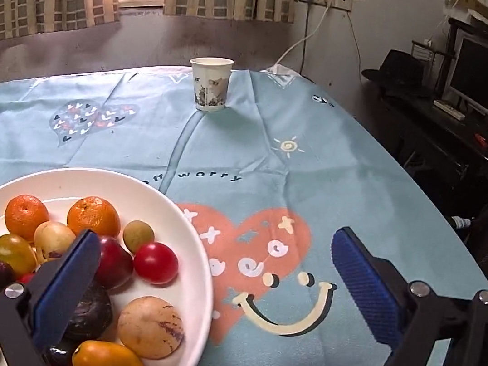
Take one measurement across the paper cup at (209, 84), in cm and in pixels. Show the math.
Real size ≈ 5.6 cm
Endpoints: (194, 84), (228, 84)
Size in pixels = 228 − 194 = 34 px
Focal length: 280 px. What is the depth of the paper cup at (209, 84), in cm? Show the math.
Distance from the camera = focal length × real size ÷ size in pixels = 280 × 5.6 ÷ 34 = 46.1 cm
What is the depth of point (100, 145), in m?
0.366
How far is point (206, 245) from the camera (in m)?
0.235
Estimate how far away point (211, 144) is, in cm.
37.4
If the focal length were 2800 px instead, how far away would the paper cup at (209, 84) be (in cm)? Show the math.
Distance from the camera = focal length × real size ÷ size in pixels = 2800 × 5.6 ÷ 34 = 461.2 cm
